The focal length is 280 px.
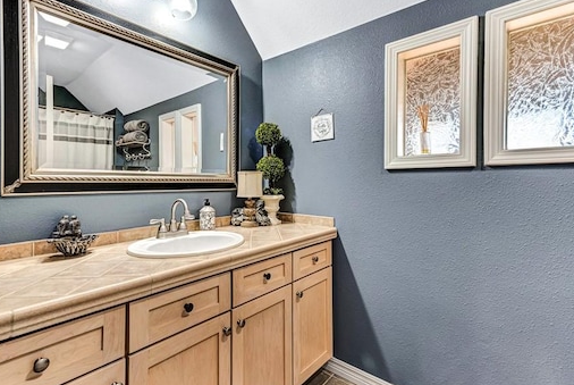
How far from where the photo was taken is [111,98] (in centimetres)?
136

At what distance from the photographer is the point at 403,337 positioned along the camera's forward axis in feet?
5.26

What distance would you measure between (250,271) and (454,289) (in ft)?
3.33

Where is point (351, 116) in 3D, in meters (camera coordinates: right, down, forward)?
(0.39, -0.48, 1.76)

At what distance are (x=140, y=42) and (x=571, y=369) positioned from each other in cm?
244

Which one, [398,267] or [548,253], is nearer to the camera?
[548,253]

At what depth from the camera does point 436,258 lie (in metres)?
1.49

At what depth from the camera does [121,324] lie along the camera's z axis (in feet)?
2.75

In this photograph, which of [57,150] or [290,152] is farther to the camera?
[290,152]

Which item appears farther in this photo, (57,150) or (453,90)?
(453,90)

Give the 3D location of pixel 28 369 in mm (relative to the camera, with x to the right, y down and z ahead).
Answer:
(-642, 438, 682)

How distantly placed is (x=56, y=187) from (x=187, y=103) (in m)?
0.83

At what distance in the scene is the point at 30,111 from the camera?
1101 mm

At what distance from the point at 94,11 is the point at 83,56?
8.7 inches

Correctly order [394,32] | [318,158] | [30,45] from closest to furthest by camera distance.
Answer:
[30,45], [394,32], [318,158]

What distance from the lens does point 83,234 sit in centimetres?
125

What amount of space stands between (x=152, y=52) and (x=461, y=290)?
2.02m

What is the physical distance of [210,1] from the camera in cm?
178

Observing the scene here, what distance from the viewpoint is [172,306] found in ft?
3.18

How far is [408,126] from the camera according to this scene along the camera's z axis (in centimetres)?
164

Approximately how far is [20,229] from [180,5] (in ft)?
4.35

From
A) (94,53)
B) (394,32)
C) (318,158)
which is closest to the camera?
(94,53)

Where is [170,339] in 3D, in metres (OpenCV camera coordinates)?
(-0.40, 0.50, 0.97)
